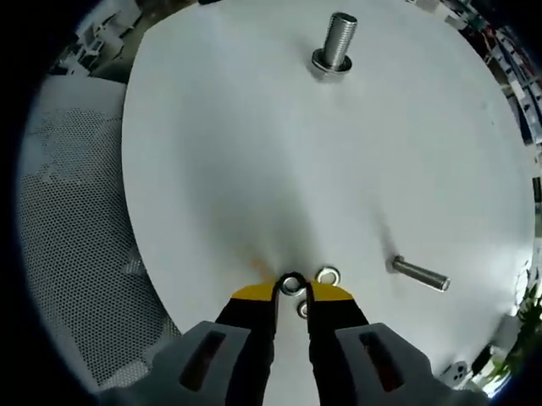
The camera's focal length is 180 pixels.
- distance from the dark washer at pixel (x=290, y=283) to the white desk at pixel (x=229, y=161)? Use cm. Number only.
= 10.1
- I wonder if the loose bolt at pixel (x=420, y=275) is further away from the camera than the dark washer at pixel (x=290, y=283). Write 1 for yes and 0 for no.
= 0
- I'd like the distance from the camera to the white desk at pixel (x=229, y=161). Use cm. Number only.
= 12.6
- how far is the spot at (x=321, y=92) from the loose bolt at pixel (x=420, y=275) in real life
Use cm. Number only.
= 16.0
